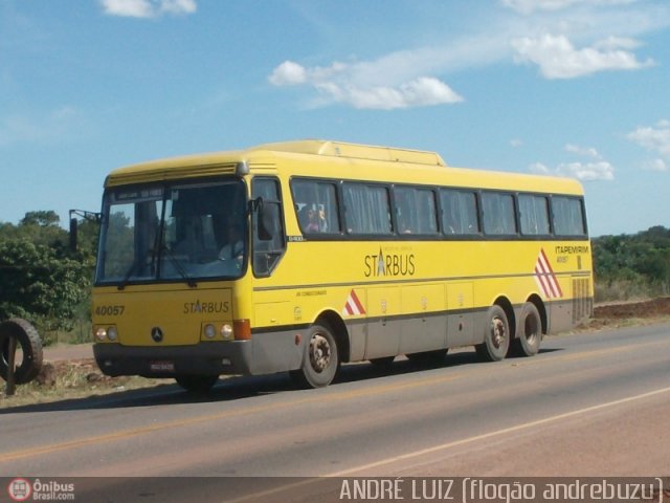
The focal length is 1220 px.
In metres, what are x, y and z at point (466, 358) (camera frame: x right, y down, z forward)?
(2.49, 2.03, 23.20)

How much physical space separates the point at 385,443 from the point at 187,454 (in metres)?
1.90

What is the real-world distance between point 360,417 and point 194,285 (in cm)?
329

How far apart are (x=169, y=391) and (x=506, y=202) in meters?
7.67

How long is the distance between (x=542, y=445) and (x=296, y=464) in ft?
7.36

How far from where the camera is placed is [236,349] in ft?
51.2

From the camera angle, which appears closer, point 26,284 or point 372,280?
point 372,280

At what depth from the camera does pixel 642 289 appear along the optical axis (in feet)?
179

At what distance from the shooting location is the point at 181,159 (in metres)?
16.7

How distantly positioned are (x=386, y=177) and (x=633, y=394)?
574 cm

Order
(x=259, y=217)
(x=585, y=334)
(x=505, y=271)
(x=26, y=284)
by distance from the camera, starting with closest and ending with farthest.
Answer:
(x=259, y=217) → (x=505, y=271) → (x=585, y=334) → (x=26, y=284)

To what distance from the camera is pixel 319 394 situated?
16422 mm

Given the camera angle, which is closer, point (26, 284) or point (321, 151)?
point (321, 151)

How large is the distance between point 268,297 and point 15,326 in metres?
4.43

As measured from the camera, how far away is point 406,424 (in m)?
13.1

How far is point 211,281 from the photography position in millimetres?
15836

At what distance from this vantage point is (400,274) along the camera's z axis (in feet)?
63.4

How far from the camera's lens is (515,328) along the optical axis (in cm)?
2253

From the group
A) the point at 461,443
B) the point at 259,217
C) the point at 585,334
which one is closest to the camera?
the point at 461,443

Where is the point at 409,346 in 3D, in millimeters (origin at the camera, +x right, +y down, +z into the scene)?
(1194, 1511, 19516)

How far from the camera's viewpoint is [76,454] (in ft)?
38.2

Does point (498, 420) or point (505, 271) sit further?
point (505, 271)

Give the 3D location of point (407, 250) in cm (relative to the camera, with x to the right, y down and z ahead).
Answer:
(116, -1, 1953)
